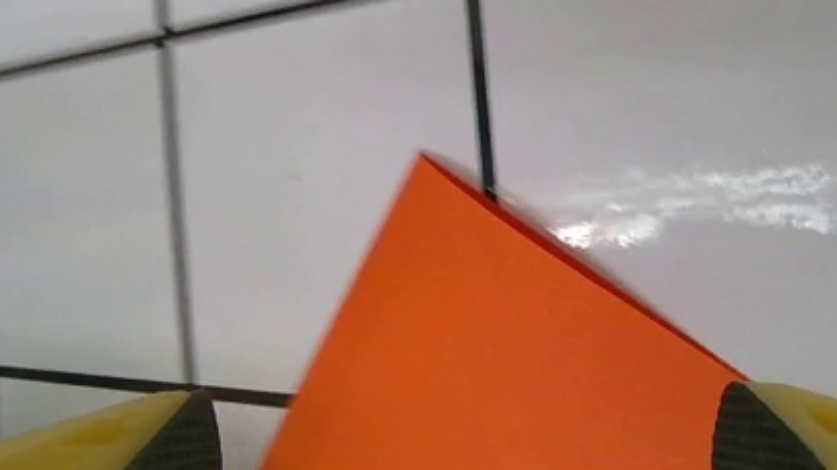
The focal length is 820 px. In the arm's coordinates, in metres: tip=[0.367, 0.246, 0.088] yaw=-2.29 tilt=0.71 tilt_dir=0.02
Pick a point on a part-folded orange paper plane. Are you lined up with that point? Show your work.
Part-folded orange paper plane: pixel (493, 446)
Where the gripper would land if it went straight down: (664, 313)
Gap right in the image ≈ -0.040 m
Gap up in the image ≈ -0.032 m
Image right, in the arm's axes = (cos(yaw), sin(yaw)) = (cos(-2.29), sin(-2.29)) = (-0.659, -0.752)
Image up, in the arm's axes = (-sin(yaw), cos(yaw)) = (0.752, -0.659)
Move = gap right * image right + gap up * image up = -0.040 * (-0.659, -0.752) + (-0.032) * (0.752, -0.659) = (0.002, 0.051) m
Target = tip + move = (0.367, 0.246) + (0.002, 0.051) = (0.369, 0.297) m
Distance to move = sqrt(0.002^2 + 0.051^2) = 0.051 m
Lined up (within 0.02 m)? 0.051 >= 0.02, so no
